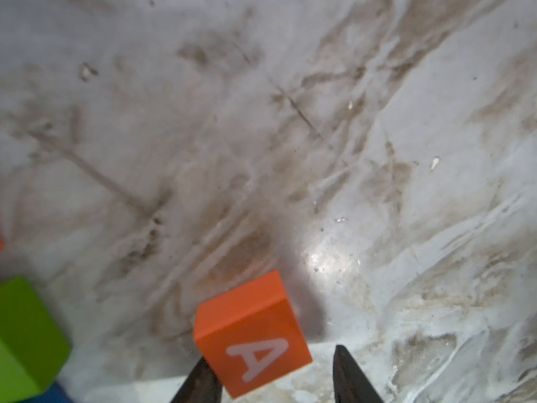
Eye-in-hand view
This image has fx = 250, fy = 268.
A grasp on the block @ (x=249, y=337) requires a jaw opening of about 1 inch.
The picture puts the block @ (x=249, y=337) at a depth of 3 inches.
